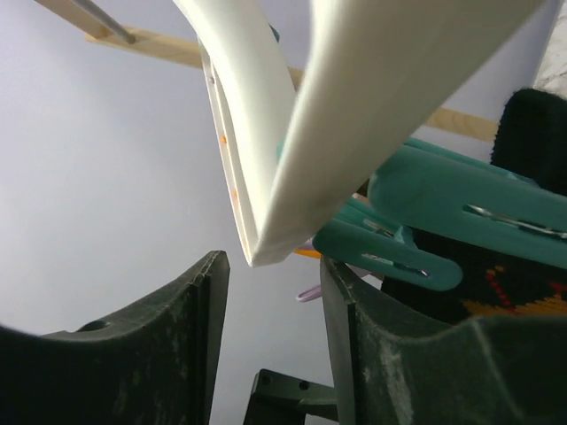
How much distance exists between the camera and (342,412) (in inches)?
3.51

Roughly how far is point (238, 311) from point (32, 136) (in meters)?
0.483

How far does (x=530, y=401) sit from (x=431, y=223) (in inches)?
3.63

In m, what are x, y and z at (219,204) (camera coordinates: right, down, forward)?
(-0.120, -0.018, 0.622)

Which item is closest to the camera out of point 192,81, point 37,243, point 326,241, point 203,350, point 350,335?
point 350,335

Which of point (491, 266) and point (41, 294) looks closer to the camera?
point (491, 266)

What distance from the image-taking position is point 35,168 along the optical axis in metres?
0.612

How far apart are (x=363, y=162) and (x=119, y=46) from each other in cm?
37.1

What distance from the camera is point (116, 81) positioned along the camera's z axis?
1.912 feet

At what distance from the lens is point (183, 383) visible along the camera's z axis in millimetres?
85

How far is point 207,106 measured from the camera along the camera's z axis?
588 millimetres

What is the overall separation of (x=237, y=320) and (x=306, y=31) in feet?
1.740

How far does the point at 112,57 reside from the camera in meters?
0.575

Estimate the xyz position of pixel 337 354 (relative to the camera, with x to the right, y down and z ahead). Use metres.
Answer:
(0.015, 0.040, 0.099)

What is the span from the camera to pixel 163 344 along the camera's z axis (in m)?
0.072

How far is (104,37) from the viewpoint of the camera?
0.352 meters

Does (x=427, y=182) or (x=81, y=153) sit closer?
(x=427, y=182)

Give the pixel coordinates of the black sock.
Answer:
(532, 150)
